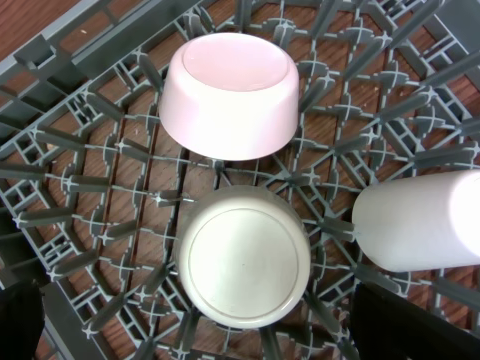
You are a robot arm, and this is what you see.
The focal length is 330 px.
Want the cup farther from the image centre? Push it from which side, left or right? left
If the cup were dragged vertically to the bottom of the photo, would the bottom-left quarter contain it? no
